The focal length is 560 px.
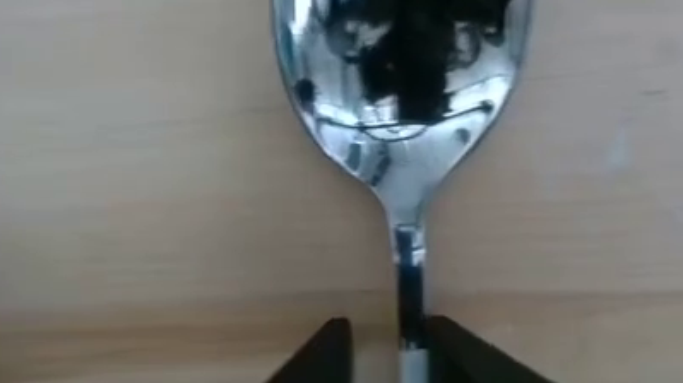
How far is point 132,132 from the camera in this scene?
0.10 m

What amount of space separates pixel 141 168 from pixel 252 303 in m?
0.03

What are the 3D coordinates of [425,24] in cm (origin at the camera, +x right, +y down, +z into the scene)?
(1.3, -2.5, 8.7)

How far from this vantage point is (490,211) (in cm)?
10.4

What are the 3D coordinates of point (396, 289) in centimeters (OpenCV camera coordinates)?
(1.0, 1.9, 10.3)

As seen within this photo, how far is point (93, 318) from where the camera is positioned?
10.2 centimetres

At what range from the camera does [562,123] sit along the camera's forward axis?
4.06 inches

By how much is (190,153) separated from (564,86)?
0.224ft

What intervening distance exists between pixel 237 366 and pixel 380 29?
0.07m

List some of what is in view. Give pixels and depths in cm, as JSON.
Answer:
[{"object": "spoon", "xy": [404, 47], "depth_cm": 8.7}]

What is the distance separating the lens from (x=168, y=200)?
0.10 metres

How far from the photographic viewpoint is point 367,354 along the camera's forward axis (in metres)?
0.10

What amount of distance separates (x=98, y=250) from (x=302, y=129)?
4.4 cm

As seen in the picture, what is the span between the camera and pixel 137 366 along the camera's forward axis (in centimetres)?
10.3

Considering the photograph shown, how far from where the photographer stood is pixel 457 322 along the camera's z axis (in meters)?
0.11
